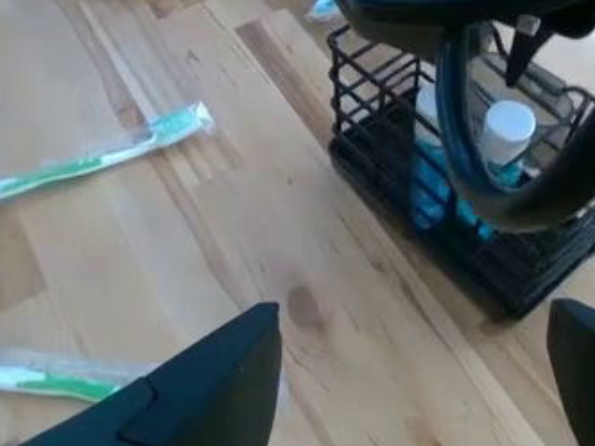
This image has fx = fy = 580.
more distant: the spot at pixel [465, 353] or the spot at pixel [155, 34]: the spot at pixel [155, 34]
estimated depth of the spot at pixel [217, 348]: 8.5 cm
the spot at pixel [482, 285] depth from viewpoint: 31.2 cm
